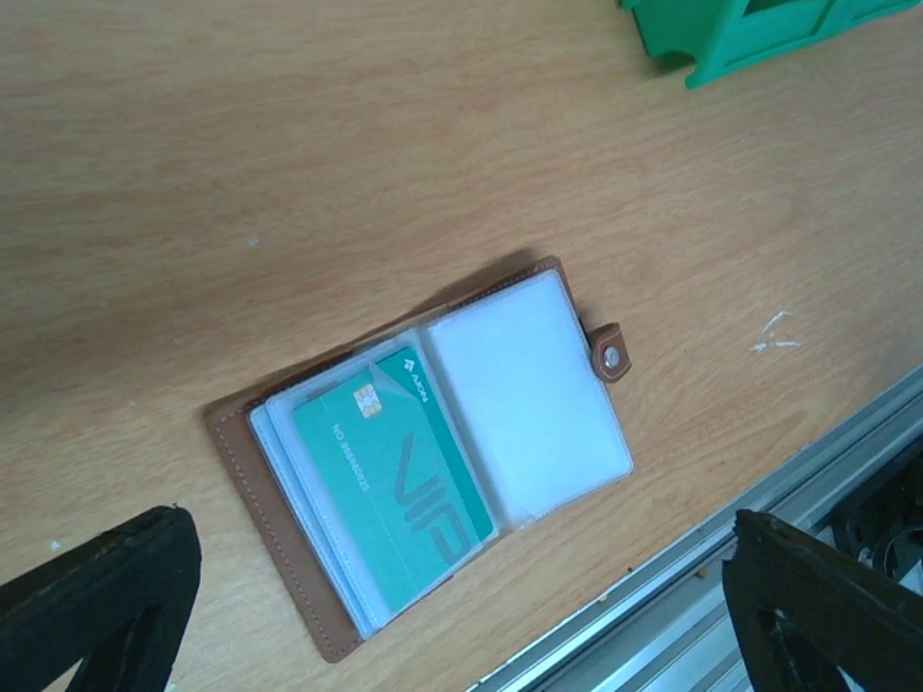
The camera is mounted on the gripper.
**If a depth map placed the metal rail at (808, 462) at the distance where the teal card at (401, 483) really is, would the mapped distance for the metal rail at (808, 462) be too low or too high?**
Too low.

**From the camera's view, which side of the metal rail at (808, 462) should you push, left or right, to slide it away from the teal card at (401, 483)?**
Left.

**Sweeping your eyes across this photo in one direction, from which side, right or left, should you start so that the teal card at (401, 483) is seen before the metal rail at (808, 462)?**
Left.

